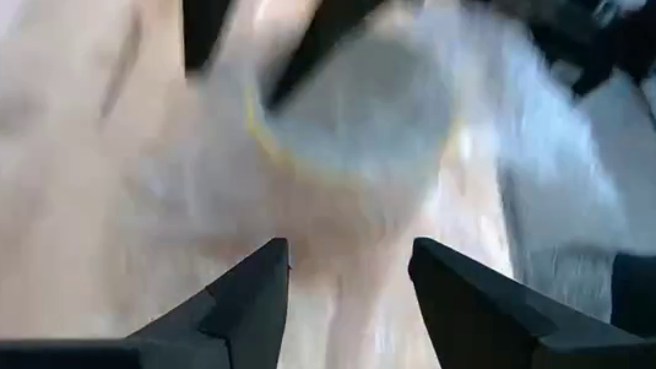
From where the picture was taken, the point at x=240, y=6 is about 31.4 centimeters away.
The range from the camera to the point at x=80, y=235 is 19.1 centimeters.
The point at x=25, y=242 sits 18.0 centimeters from the camera.
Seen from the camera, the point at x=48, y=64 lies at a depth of 22.5 centimeters.
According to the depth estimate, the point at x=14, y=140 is 19.9 centimeters from the camera.
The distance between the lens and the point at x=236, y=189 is 23.7 centimeters.
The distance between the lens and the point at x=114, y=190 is 20.8 centimeters.
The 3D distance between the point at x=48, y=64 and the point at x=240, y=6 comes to 14.7 centimeters.
